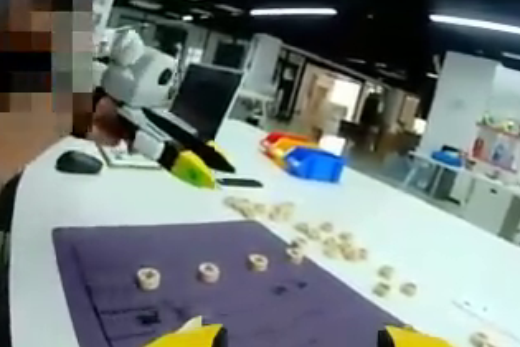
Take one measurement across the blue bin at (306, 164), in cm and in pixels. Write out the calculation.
Physical size ≈ 18.3 cm
Edges: (285, 160), (342, 168)
Apparent size = √((342 - 285)² + (168 - 160)²) = 58 px
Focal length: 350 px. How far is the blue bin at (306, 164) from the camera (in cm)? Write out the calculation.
Depth = focal length · physical size / apparent size = 350 · 18.3 / 58 = 110.4 cm
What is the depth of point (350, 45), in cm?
513.5
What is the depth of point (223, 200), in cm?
69.3
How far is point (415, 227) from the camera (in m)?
0.862
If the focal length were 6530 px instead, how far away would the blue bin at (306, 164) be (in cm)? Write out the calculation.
Depth = focal length · physical size / apparent size = 6530 · 18.3 / 58 = 2060.3 cm
